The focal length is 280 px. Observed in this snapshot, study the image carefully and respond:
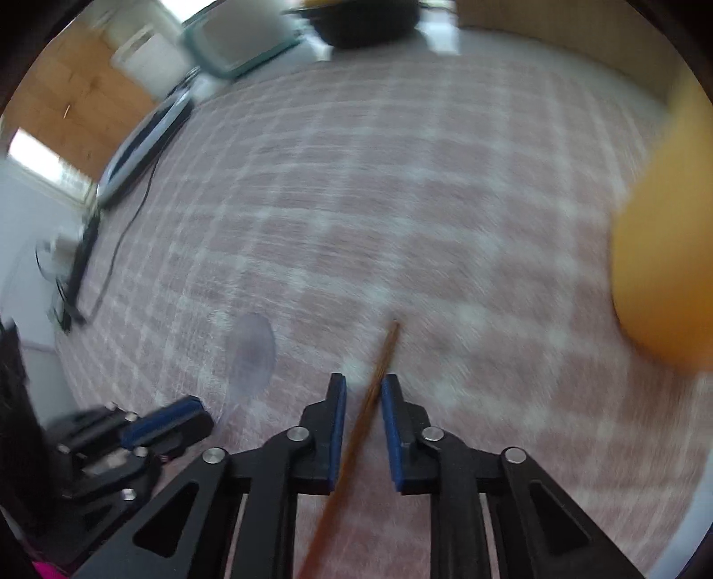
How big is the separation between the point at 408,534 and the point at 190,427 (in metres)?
0.132

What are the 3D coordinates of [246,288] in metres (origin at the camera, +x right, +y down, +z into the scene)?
(-0.072, -0.014, 0.166)

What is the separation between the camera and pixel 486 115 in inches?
5.80

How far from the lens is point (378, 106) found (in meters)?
0.174

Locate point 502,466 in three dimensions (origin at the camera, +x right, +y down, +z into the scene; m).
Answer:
(0.043, 0.046, 0.063)

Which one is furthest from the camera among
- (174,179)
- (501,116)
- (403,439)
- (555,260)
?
(174,179)

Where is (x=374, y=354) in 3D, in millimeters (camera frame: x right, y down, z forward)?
(8, 22, 135)

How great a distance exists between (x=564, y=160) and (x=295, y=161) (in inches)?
7.72

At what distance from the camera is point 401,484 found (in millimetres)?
67

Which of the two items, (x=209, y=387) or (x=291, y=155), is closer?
(x=209, y=387)

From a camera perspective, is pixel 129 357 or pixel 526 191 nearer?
pixel 526 191

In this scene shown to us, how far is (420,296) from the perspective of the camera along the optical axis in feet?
0.442

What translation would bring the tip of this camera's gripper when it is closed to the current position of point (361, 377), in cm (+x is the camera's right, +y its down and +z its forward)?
(0.0, -0.3, 0.5)

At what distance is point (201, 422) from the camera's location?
0.424ft

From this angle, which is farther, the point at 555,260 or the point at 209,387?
the point at 209,387

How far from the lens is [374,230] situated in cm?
15.0

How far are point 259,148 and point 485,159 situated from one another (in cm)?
18.5

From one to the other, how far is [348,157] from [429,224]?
7.9 cm

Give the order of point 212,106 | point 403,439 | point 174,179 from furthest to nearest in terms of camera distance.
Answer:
point 212,106
point 174,179
point 403,439

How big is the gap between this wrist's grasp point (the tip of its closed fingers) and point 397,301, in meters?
0.046

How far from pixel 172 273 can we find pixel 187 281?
0.093 ft

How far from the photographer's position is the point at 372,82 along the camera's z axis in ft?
0.609

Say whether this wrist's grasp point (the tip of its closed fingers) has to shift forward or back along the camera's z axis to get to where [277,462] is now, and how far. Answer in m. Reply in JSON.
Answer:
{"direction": "back", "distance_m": 0.064}

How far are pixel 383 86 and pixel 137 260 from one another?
301mm

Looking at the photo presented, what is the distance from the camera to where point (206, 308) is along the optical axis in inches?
6.85

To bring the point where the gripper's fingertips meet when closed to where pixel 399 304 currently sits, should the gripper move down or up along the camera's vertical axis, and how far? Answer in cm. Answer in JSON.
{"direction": "up", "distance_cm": 3.9}

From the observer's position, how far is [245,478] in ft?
0.207
